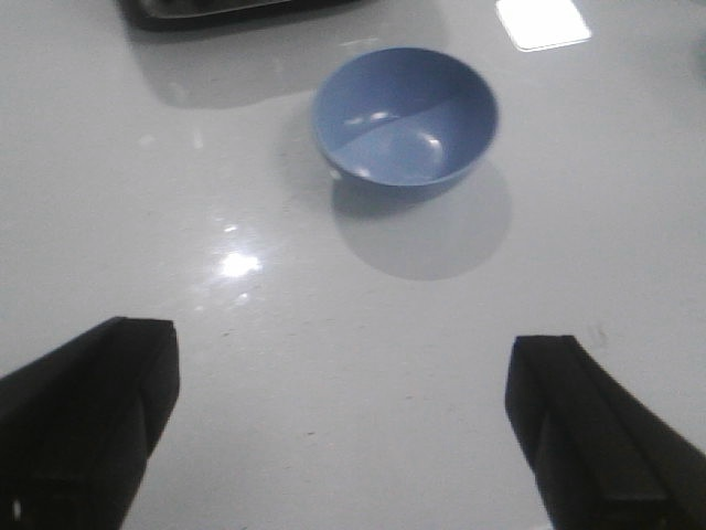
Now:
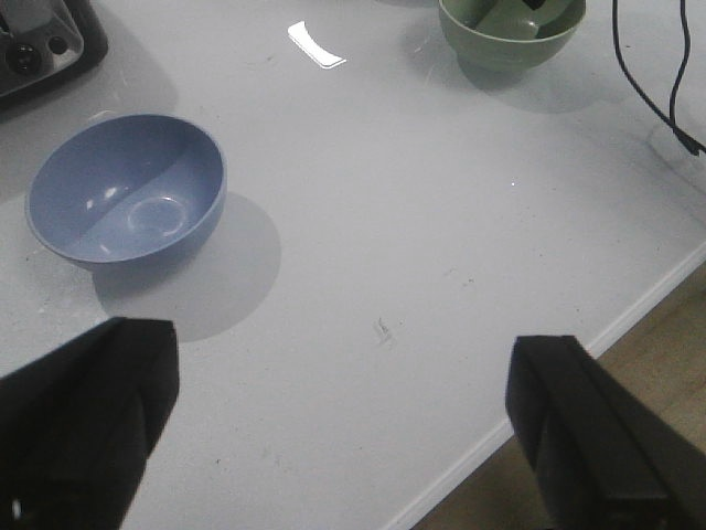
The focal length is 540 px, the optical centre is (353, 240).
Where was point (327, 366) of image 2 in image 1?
hidden
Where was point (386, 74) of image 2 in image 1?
[664, 72]
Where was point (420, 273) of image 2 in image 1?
[659, 292]
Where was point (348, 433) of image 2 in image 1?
hidden
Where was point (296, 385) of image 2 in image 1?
[503, 357]
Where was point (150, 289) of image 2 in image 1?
[381, 218]
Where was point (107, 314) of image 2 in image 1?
[338, 228]
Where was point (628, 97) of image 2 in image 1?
out of view
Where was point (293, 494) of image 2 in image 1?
[481, 457]
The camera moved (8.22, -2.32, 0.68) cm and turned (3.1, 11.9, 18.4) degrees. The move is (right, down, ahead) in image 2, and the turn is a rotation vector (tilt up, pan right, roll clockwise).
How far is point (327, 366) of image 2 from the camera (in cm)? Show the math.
Match in image 1: hidden, so can't triangulate
Estimated depth ~ 35.8 cm
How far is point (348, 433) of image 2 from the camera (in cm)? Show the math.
Match in image 1: hidden, so can't triangulate
Estimated depth ~ 33.4 cm
